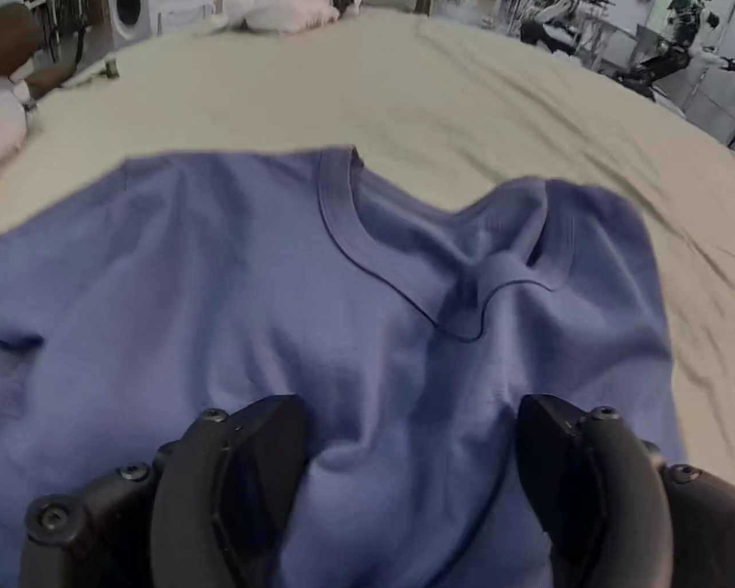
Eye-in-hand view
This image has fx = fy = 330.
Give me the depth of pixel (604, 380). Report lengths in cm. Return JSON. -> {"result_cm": 13.1}
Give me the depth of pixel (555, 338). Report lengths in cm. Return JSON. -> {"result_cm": 13.6}
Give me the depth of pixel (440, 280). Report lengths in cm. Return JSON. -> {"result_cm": 16.8}
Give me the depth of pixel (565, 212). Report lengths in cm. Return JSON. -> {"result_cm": 16.8}
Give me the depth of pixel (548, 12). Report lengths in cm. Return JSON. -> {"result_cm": 233.1}
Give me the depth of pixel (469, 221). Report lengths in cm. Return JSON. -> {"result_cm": 18.1}
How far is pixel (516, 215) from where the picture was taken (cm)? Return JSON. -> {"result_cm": 17.2}
